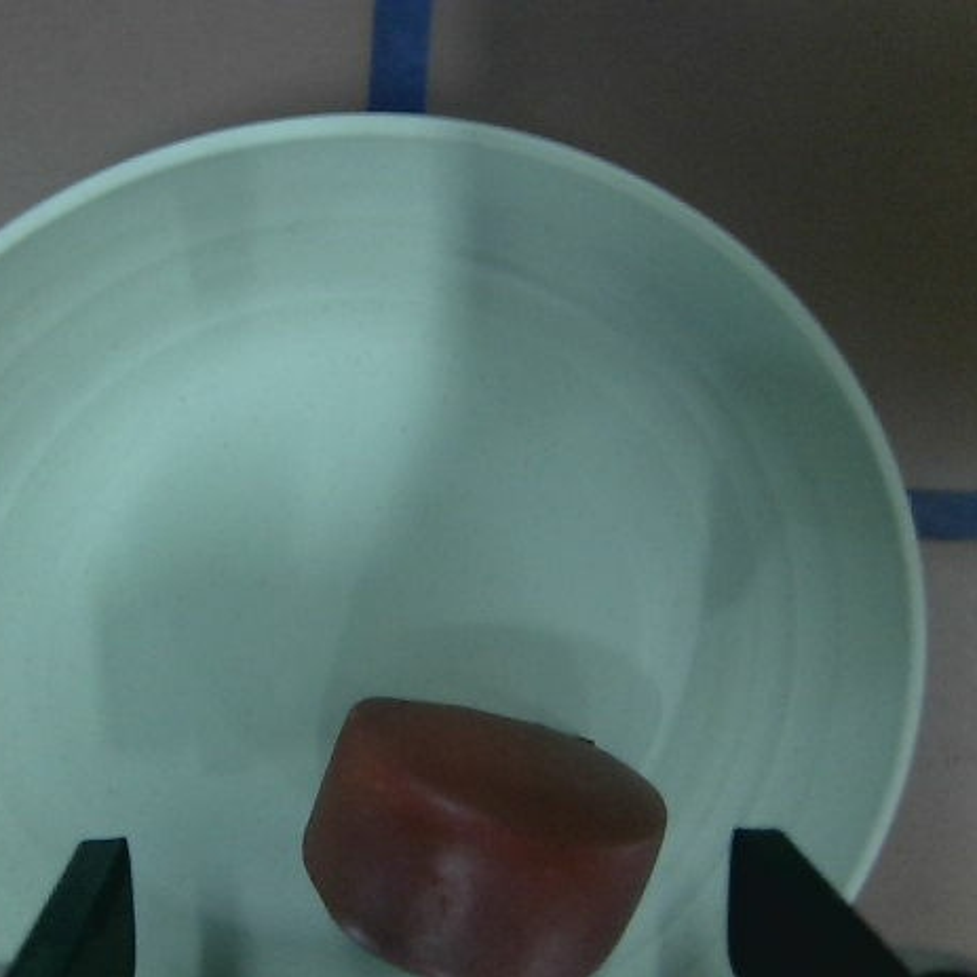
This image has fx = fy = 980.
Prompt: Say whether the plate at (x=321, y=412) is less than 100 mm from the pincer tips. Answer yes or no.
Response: Yes.

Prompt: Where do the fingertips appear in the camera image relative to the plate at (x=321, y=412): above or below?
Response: Below.

